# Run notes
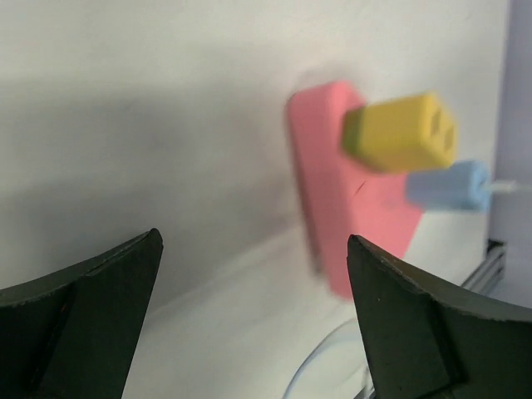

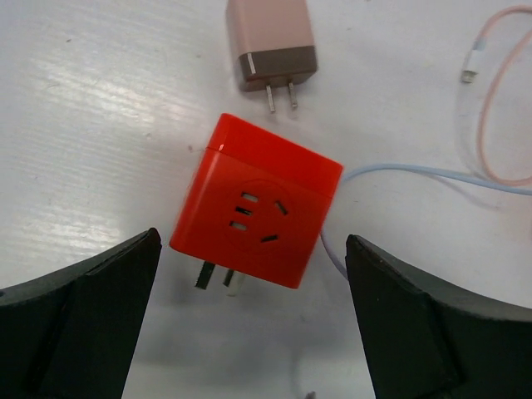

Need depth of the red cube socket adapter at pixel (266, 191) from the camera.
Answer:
Roughly 0.133 m
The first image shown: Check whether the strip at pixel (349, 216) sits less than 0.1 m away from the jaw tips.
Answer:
Yes
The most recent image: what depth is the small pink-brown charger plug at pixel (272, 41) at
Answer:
Roughly 0.160 m
